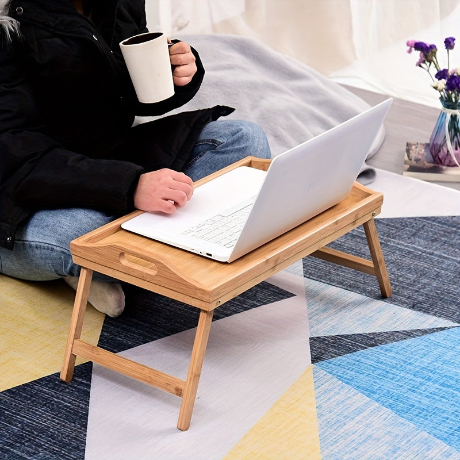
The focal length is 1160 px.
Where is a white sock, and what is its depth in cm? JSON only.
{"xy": [103, 296], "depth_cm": 202.8}
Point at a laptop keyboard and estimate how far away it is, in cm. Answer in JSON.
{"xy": [221, 227], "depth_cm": 186.4}
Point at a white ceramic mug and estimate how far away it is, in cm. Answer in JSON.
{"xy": [149, 66], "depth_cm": 193.1}
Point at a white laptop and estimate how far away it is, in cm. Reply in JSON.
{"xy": [266, 195], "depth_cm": 171.5}
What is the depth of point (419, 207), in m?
2.525
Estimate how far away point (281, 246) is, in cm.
183.4
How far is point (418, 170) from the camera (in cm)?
269.5
